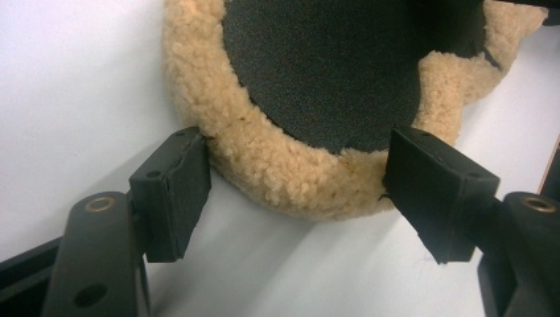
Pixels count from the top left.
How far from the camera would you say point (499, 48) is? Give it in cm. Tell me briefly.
Point (499, 48) sits 15.8 centimetres from the camera.
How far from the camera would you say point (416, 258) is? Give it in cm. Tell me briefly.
Point (416, 258) sits 13.2 centimetres from the camera.
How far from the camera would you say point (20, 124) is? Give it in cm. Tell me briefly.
Point (20, 124) sits 9.1 centimetres from the camera.
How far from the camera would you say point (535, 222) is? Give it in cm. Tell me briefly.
Point (535, 222) sits 6.0 centimetres from the camera.
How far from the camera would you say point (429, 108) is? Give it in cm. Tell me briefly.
Point (429, 108) sits 11.5 centimetres from the camera.
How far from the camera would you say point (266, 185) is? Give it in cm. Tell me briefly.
Point (266, 185) sits 9.3 centimetres from the camera.
